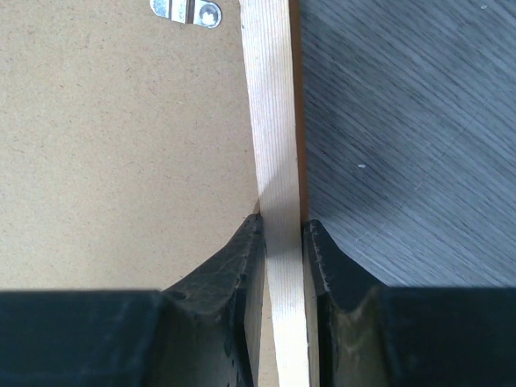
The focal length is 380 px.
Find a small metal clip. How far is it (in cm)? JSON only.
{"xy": [184, 9], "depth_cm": 11.8}
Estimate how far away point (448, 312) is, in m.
0.033
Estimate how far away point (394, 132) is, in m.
0.136
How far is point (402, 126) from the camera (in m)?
0.134
